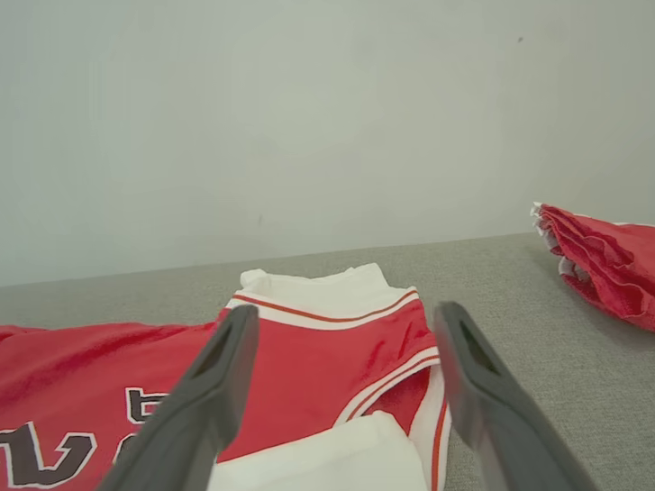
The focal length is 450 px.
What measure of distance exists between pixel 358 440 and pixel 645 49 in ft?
2.051

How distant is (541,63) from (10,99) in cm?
72.6

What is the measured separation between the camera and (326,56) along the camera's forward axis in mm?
589

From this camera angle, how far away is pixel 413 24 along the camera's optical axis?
56.6cm

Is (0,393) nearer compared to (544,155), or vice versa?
(0,393)

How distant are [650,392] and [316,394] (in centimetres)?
20.0

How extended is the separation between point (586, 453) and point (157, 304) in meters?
0.364

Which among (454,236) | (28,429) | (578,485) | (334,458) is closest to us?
(578,485)

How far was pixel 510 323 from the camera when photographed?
0.320 metres

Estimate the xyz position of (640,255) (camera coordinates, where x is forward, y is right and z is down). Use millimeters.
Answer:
(283, 211, 6)

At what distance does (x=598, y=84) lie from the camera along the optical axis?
571 mm

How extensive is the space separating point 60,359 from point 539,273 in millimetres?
391

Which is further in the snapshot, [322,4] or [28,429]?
[322,4]

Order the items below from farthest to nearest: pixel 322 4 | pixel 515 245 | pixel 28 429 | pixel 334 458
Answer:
1. pixel 322 4
2. pixel 515 245
3. pixel 28 429
4. pixel 334 458

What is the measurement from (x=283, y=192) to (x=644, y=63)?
1.700 feet

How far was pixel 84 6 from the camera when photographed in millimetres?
592

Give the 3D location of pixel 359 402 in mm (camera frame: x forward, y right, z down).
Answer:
(249, 18, 90)

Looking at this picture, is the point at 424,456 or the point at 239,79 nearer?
the point at 424,456

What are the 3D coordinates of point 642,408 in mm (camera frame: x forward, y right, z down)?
(234, 180, 93)

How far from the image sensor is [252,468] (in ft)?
0.753

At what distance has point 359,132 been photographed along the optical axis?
2.041 ft

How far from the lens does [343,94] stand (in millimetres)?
604

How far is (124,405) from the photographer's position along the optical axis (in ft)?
0.941
